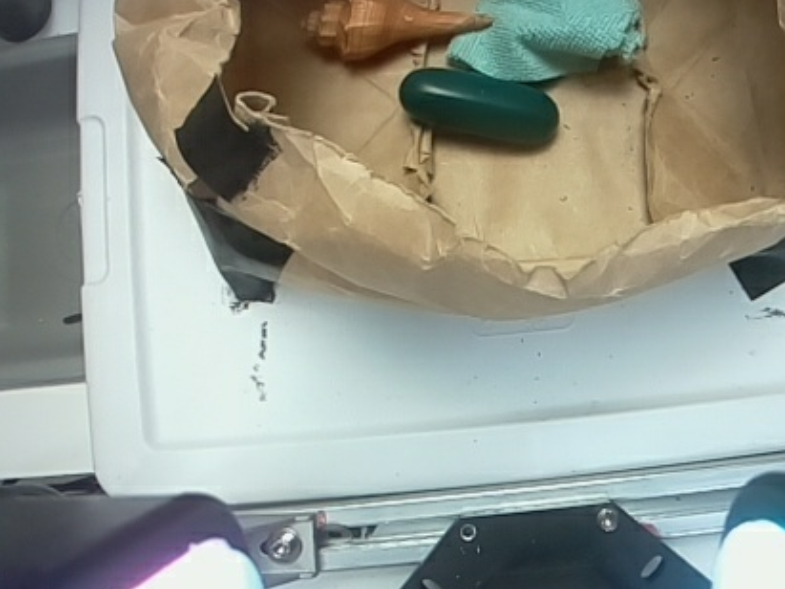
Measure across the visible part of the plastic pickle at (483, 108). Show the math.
True span ≈ 7.2 cm
Edges: (401, 92), (558, 123)
Apparent span = √((558 − 401)² + (123 − 92)²) = 160 px
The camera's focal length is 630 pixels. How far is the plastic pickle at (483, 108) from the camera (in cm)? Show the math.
Depth = focal length × true span ÷ apparent span = 630 × 7.2 ÷ 160 = 28.4 cm
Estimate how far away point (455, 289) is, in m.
0.178
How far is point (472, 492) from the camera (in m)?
0.283
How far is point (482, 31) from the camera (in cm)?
29.4
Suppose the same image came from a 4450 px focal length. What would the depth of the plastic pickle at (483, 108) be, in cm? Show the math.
Depth = focal length × true span ÷ apparent span = 4450 × 7.2 ÷ 160 = 200.2 cm
